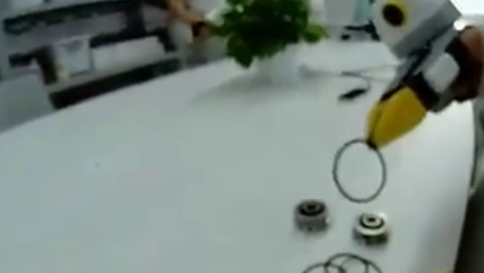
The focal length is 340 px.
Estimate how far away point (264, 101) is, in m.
0.888
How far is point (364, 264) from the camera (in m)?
0.301
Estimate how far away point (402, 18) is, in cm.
27.3
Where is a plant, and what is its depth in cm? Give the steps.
Position in the image: (257, 26)
Opposite edges: (222, 37), (308, 5)
Size in the image = sqrt((308 - 222)^2 + (37 - 5)^2) = 92 px
Actual size ≈ 28.0 cm
Distance from the camera = focal length * actual size / size in the image = 340 * 28.0 / 92 = 103.5 cm
